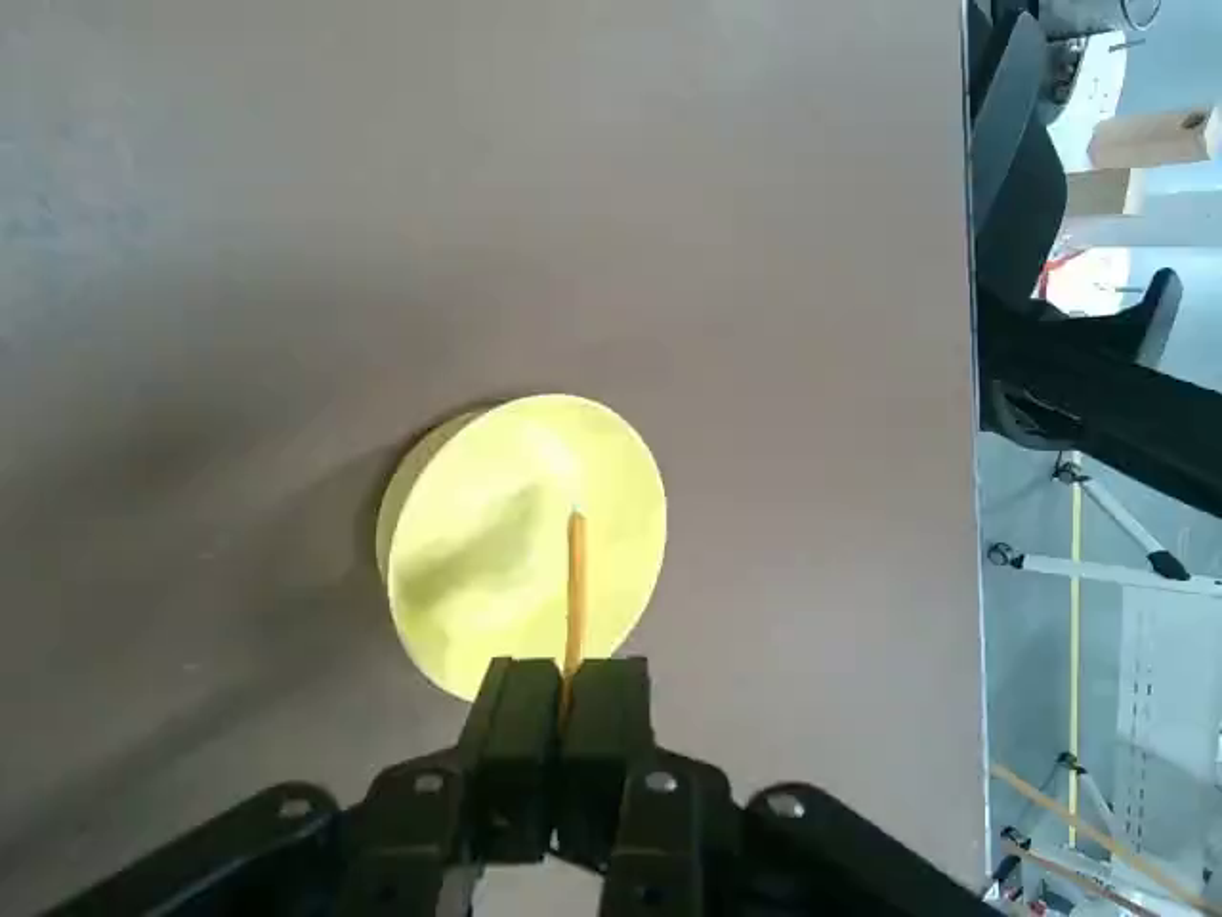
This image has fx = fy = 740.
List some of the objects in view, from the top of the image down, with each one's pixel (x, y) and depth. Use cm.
- wooden block: [1192, 134], 166.7 cm
- wooden block: [1106, 191], 154.0 cm
- black office chair: [1051, 379], 79.4 cm
- yellow round container: [472, 522], 30.2 cm

